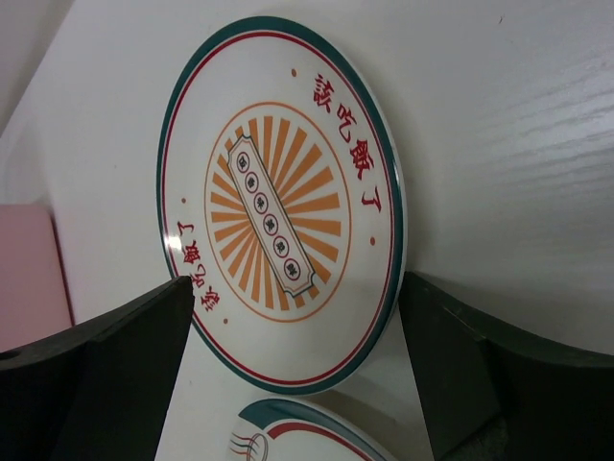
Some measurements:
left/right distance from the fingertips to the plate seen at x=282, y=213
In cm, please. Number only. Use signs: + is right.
-0.7

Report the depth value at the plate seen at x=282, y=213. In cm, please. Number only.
18.6

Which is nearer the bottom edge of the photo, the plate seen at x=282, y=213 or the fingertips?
the fingertips

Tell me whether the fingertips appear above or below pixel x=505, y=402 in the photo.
above

